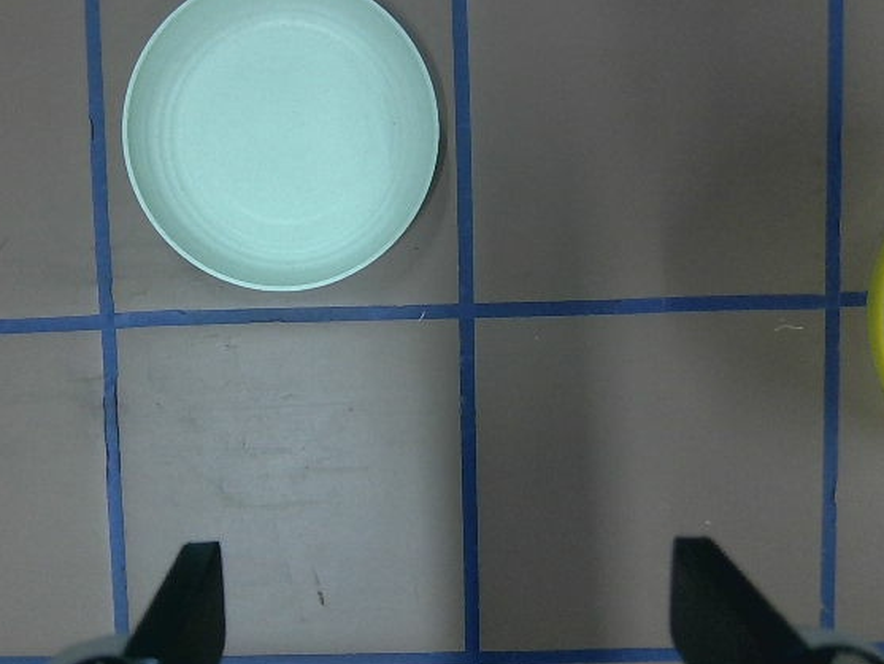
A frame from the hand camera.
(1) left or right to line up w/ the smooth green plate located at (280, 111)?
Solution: Left, I think.
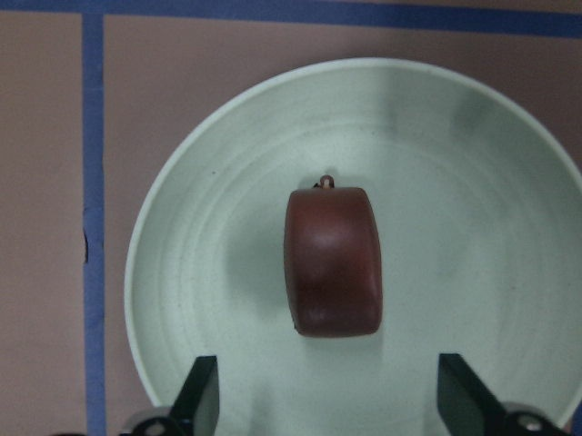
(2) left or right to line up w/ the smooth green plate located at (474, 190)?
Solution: Right, I think.
